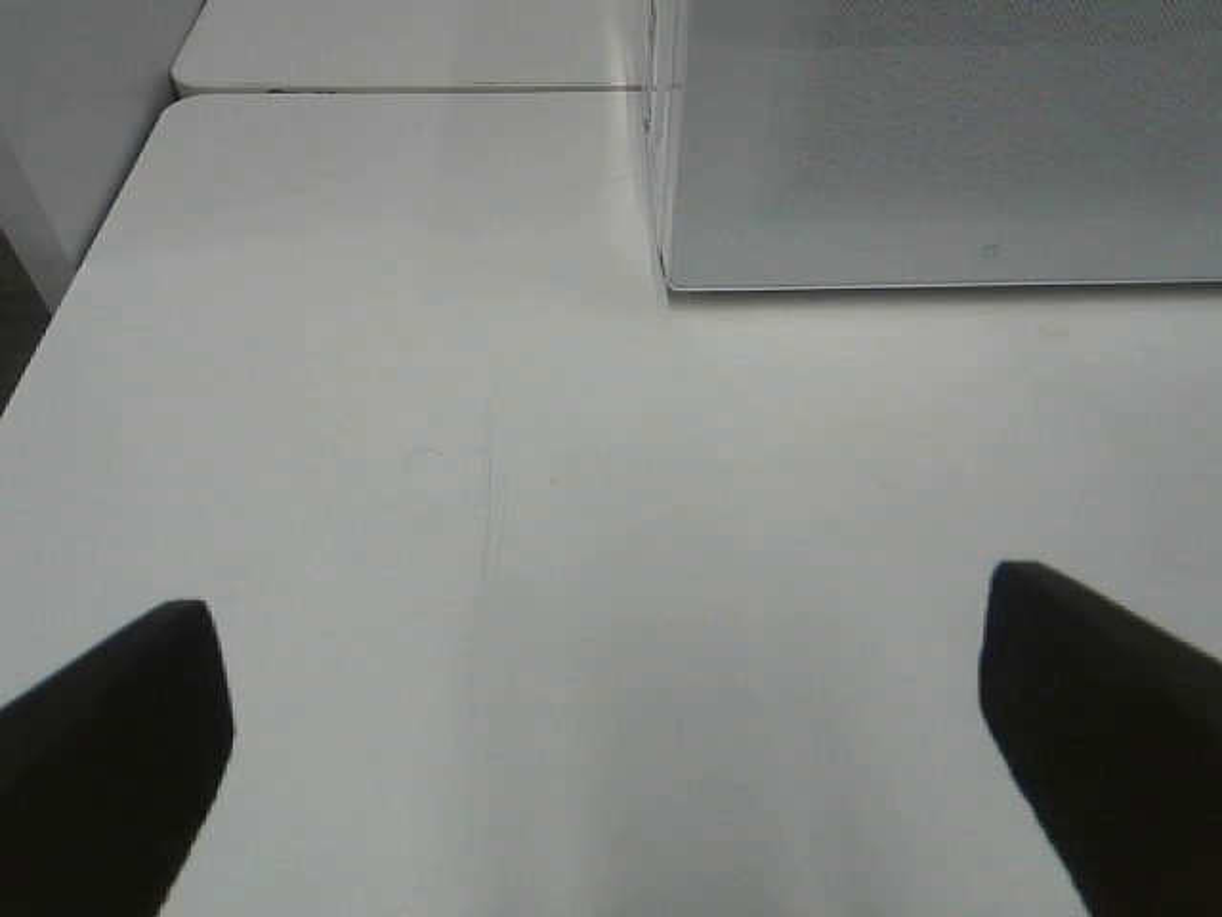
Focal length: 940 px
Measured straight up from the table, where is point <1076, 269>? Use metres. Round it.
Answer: 0.03
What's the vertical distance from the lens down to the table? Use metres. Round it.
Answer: 0.36
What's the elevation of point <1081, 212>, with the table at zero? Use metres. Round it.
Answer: 0.07
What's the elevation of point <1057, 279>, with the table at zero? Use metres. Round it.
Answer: 0.02
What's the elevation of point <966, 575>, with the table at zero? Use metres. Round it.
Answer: 0.00
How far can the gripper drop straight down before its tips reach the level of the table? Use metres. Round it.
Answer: 0.25
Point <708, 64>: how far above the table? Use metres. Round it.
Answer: 0.15
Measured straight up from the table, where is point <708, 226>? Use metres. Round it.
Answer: 0.07
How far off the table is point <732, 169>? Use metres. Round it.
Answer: 0.10
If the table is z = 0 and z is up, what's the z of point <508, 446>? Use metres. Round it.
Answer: 0.00
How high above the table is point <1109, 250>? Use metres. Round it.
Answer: 0.04
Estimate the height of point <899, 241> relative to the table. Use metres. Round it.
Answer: 0.05
